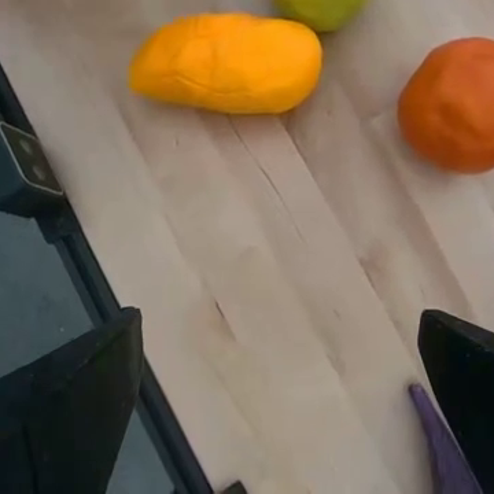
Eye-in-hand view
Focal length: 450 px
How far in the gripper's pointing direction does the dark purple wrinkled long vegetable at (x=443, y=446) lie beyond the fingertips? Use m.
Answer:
0.113m
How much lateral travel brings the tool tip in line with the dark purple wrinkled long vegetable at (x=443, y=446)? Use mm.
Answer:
109mm right
